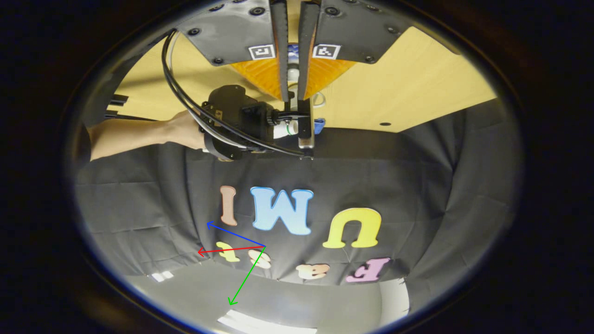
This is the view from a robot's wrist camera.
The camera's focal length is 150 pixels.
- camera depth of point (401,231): 71.9 cm
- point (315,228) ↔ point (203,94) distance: 93.8 cm
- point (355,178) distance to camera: 77.2 cm
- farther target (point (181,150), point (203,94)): Point (181,150)
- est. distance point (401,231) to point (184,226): 165.4 cm
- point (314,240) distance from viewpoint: 83.2 cm
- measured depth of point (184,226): 84.6 cm
